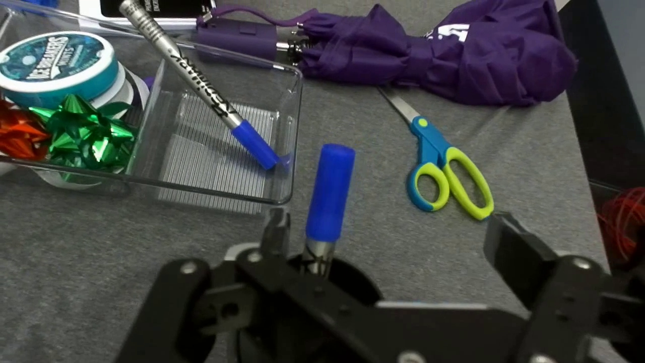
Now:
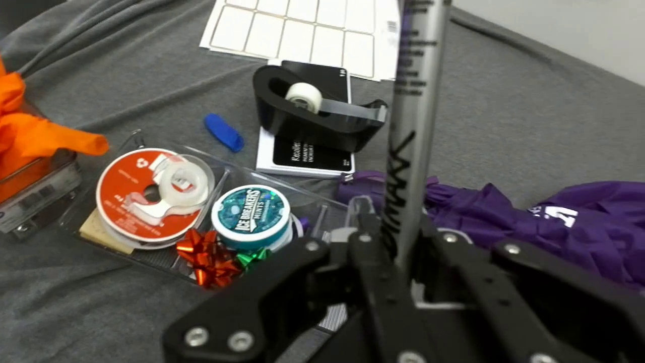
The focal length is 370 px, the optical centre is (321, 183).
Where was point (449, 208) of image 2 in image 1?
[336, 40]
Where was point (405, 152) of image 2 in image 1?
moved
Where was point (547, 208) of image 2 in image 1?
[439, 29]
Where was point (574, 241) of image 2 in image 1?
[470, 55]
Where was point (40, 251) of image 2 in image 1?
out of view
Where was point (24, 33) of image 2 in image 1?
out of view
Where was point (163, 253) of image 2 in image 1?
out of view
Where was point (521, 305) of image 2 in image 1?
on the gripper
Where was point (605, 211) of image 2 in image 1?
[495, 21]
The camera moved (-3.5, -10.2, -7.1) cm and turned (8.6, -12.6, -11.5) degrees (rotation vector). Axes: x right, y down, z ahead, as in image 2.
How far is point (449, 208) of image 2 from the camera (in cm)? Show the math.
Same point in image 1: (336, 40)
Lens distortion: small
With the camera's turn undone = (336, 40) rotated by (-8.6, 12.6, 11.5) degrees = (440, 110)
Shift in y = 110 - 208 = -98 px
Pixels from centre = 110 - 183 = -73 px
Depth = (focal length * move down - pixels from centre * move ahead) / shift = (370 * (-10.2) - (-73) * (-7.1)) / (-98) = (-3774 - 518.3) / (-98) = -4292.3 / (-98) = 43.8 cm
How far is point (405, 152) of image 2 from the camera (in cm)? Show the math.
Same point in image 1: it moved, so can't triangulate
Depth by eye: about 12.4 cm
